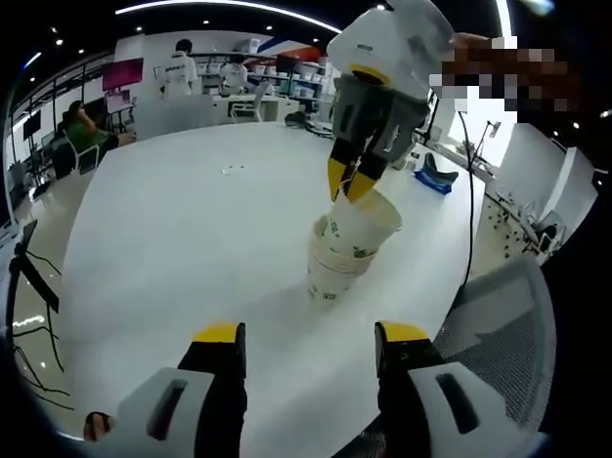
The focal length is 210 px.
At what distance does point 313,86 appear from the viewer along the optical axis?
4.914 meters

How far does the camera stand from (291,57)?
10.054 feet

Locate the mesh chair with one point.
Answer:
(508, 336)

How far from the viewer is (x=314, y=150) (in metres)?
0.767

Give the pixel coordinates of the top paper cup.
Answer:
(366,224)

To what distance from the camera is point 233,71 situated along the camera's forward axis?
282.4 centimetres

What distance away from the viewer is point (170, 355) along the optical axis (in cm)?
16.9

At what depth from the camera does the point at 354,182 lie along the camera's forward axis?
18.7 centimetres

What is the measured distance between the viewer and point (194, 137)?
75.5 cm

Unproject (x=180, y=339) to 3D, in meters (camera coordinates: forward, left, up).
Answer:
(0.189, 0.152, -0.134)

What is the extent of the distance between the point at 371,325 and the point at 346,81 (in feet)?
0.950

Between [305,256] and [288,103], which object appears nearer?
[305,256]

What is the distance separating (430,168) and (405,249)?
1.721 ft

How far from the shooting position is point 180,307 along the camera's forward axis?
22.2 centimetres

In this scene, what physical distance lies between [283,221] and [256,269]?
127 millimetres

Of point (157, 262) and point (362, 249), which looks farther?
point (157, 262)

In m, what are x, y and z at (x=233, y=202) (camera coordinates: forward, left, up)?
(0.416, 0.154, 0.056)

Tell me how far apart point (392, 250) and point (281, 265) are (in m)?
0.220

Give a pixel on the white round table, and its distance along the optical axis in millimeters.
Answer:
[186,238], 316 millimeters

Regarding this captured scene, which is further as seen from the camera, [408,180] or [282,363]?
[408,180]
